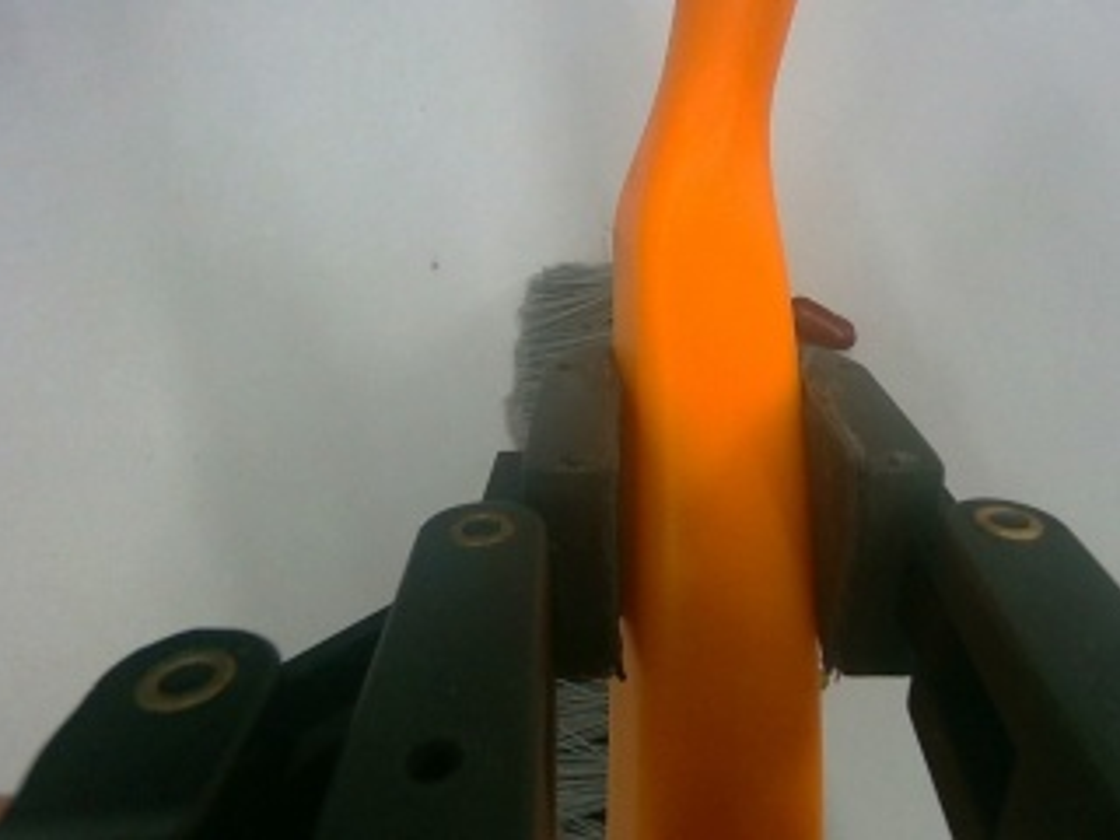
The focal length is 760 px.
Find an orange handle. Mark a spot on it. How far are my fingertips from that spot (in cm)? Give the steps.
Where the fingertips would meet: at (702, 478), depth ≈ 11.2 cm
Orange handle: at (712, 778), depth ≈ 8.3 cm
Ahead = object depth − fingertip depth = 8.3 − 11.2 = -2.9 cm
Right of the fingertips ≈ -0.1 cm
Down from the fingertips ≈ 3.1 cm
Straight-line distance = √(ahead² + right² + down²) = √((-2.9)² + (-0.1)² + 3.1²) = 4.2 cm
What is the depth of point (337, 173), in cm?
16.8
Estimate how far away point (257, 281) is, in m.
0.162
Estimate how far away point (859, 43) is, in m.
0.174
